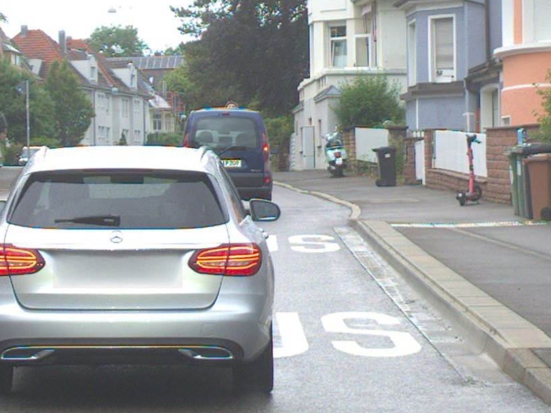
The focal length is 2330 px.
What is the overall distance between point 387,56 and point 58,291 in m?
62.9

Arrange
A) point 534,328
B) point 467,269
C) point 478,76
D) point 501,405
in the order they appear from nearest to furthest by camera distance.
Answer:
point 501,405 → point 534,328 → point 467,269 → point 478,76

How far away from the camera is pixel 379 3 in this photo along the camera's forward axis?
2942 inches

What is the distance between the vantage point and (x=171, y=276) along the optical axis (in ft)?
40.4

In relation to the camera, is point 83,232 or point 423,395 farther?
point 423,395

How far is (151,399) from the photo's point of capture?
515 inches

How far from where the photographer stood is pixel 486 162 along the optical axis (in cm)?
4598

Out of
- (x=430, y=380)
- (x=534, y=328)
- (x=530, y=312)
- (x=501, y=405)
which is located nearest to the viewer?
(x=501, y=405)

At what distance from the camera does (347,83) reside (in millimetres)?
72059

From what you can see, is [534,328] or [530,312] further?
[530,312]

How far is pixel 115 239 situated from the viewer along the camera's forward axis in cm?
1233

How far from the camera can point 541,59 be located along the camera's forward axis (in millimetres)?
45846

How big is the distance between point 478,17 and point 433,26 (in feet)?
8.59

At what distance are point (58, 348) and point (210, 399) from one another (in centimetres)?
89

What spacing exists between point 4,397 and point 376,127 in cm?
5295

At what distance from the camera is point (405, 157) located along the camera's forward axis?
5377 centimetres

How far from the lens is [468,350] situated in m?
16.5

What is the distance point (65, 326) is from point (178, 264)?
0.69 meters

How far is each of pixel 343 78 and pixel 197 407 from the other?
202ft

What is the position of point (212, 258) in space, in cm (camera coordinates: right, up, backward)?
(-34, -27, -1240)

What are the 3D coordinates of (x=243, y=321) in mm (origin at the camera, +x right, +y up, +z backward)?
(-170, -601, -12295)

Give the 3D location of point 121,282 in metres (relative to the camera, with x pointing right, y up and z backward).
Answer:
(-0.81, -0.40, -12.27)

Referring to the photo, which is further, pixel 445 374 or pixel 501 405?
pixel 445 374
